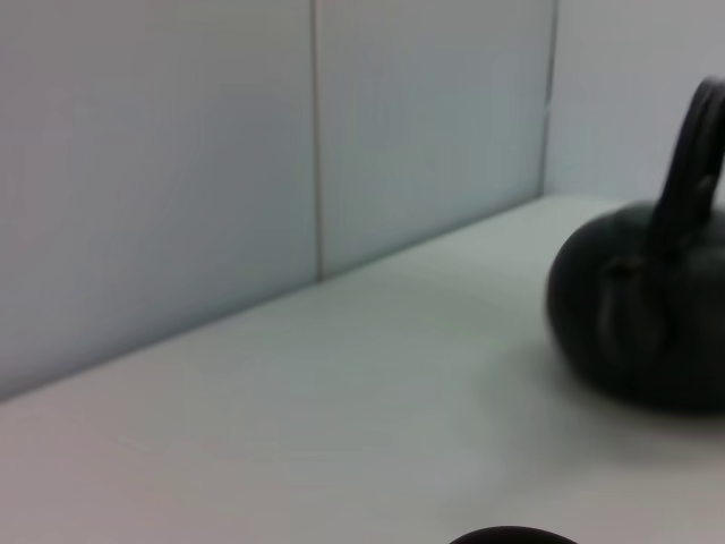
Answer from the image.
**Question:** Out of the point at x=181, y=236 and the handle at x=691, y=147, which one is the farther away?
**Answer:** point at x=181, y=236

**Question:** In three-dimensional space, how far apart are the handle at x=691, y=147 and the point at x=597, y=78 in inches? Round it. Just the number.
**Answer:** 21

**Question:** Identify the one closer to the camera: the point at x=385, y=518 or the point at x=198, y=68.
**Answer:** point at x=385, y=518

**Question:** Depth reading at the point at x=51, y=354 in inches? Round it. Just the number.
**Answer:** 16

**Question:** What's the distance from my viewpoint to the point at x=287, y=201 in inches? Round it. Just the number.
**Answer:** 20

